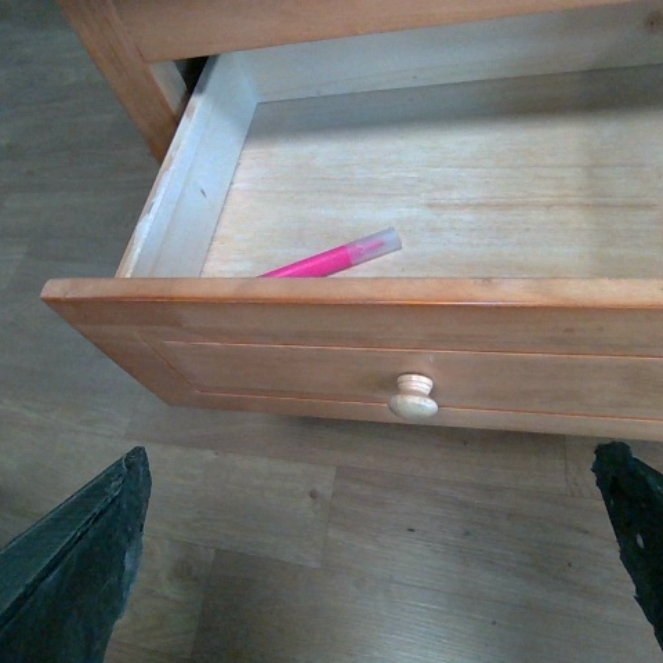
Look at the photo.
**Question:** Can the hand, opened 3 centimeters, get around the round knob at (412, 404)?
A. No
B. Yes
**Answer:** B. Yes

**Question:** In terms of depth, which comes first from the camera: the round knob at (412, 404) or the drawer at (560, 162)?
A. the round knob
B. the drawer
**Answer:** A. the round knob

**Question:** If you stretched a string from the pink marker at (326, 263) straight to the round knob at (412, 404), how long would it be?
A. 45 centimeters
B. 24 centimeters
C. 13 centimeters
D. 7 centimeters
**Answer:** C. 13 centimeters

**Question:** What depth would a depth sensor at the camera report for the pink marker at (326, 263)?
A. 22 centimeters
B. 37 centimeters
**Answer:** B. 37 centimeters

